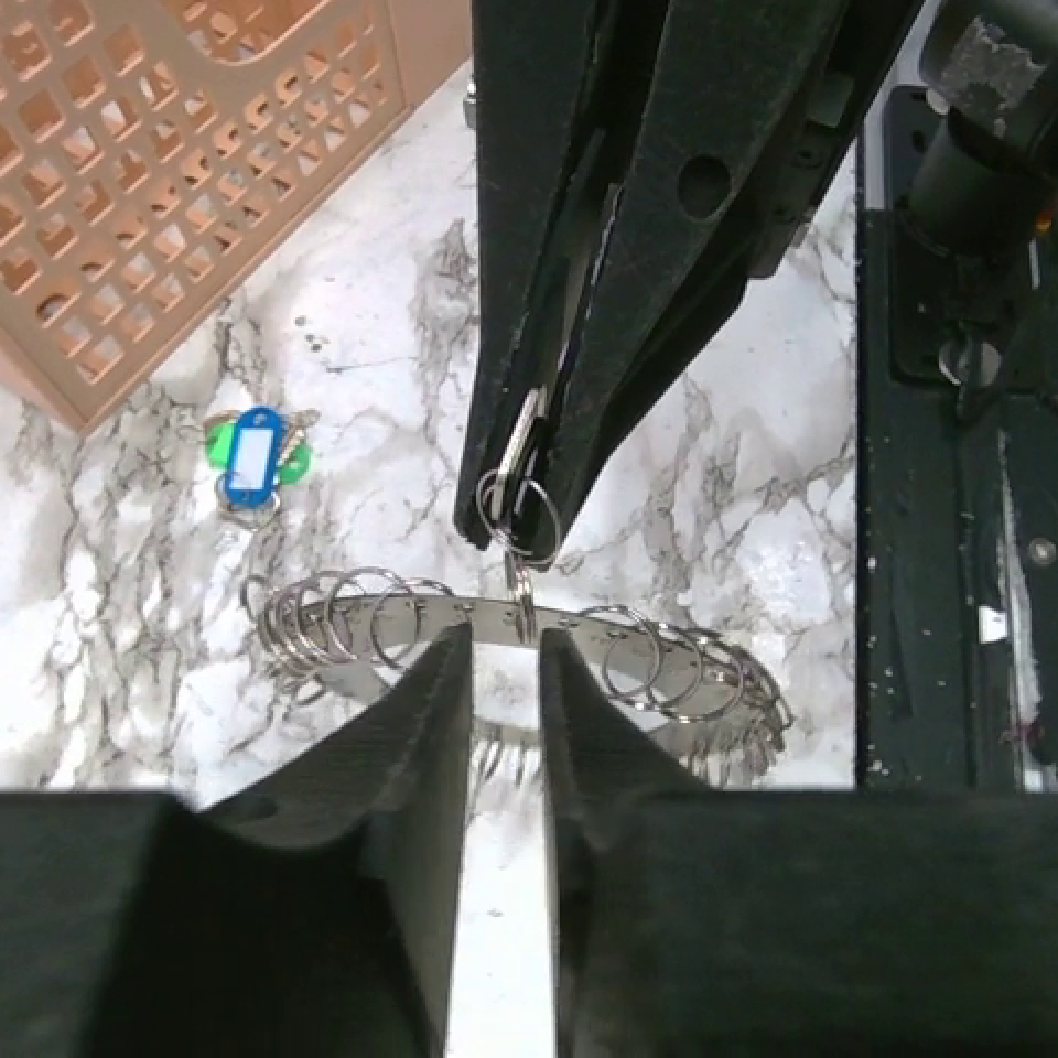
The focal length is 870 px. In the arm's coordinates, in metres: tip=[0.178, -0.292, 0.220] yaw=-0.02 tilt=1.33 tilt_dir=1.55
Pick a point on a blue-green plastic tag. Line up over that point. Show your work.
Blue-green plastic tag: at (252, 459)
Spot straight below the gripper: (535, 824)
Offset right in the picture ≈ -0.127 m
Offset up in the picture ≈ 0.155 m
Picture right, in the arm's axes = (cos(yaw), sin(yaw)) = (cos(-0.02), sin(-0.02)) = (1.000, -0.020)
Picture up, in the arm's axes = (-sin(yaw), cos(yaw)) = (0.020, 1.000)
Move = offset right * picture right + offset up * picture up = -0.127 * (1.000, -0.020) + 0.155 * (0.020, 1.000) = (-0.124, 0.158) m
Target = tip + move = (0.178, -0.292) + (-0.124, 0.158) = (0.054, -0.134) m
Distance to move = sqrt((-0.124)^2 + 0.158^2) = 0.201 m
Lined up before moving (within 0.02 m)? 0.201 >= 0.02, so no
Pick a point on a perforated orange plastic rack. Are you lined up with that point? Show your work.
Perforated orange plastic rack: at (76, 155)
Spot straight below the gripper: (535, 824)
Offset right in the picture ≈ -0.172 m
Offset up in the picture ≈ 0.225 m
Picture right, in the arm's axes = (cos(yaw), sin(yaw)) = (cos(-0.02), sin(-0.02)) = (1.000, -0.020)
Picture up, in the arm's axes = (-sin(yaw), cos(yaw)) = (0.020, 1.000)
Move = offset right * picture right + offset up * picture up = -0.172 * (1.000, -0.020) + 0.225 * (0.020, 1.000) = (-0.167, 0.228) m
Target = tip + move = (0.178, -0.292) + (-0.167, 0.228) = (0.011, -0.064) m
Distance to move = sqrt((-0.167)^2 + 0.228^2) = 0.283 m
Lined up (within 0.02 m)? 0.283 >= 0.02, so no
